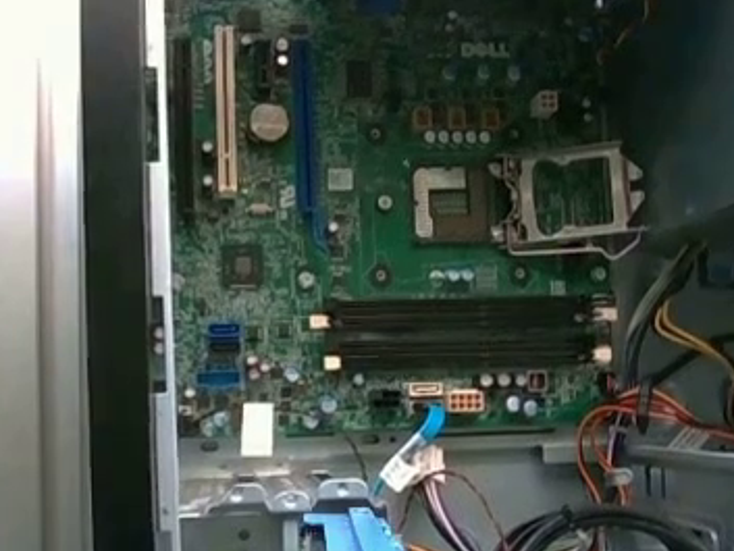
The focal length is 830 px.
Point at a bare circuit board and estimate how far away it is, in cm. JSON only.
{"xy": [402, 181], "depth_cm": 43.3}
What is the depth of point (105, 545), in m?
0.26
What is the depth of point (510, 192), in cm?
43.7
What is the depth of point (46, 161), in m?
0.43
